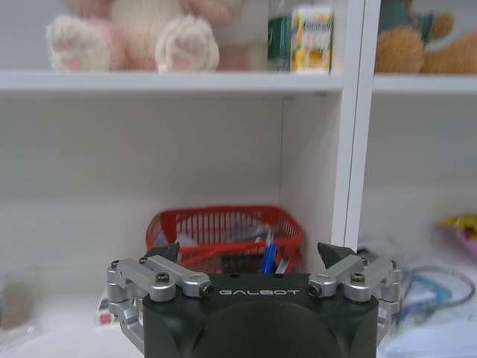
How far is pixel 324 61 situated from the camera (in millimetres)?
357

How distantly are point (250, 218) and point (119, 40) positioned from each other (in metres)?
0.385

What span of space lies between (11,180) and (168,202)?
0.285m

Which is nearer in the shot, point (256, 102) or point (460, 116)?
point (256, 102)

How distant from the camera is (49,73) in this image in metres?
0.290

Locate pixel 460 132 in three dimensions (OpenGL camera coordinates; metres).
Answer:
(0.497, 0.108, -0.635)

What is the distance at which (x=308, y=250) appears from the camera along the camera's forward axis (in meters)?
0.461

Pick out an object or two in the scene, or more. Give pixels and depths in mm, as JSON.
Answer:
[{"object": "red basket", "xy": [224, 232], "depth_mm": 597}]

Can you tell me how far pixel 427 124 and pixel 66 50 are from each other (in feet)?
2.199

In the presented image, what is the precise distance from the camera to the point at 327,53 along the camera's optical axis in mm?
355

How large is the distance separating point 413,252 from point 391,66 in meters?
0.424

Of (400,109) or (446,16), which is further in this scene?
(400,109)

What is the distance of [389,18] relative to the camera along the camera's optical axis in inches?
17.29

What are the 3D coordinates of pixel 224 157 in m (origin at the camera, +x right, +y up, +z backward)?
(-0.020, 0.048, -0.576)

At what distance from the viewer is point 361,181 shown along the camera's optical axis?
0.367 meters

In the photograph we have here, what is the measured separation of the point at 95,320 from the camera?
43.4 centimetres

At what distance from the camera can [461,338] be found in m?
0.382

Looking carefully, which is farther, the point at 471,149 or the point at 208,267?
the point at 471,149
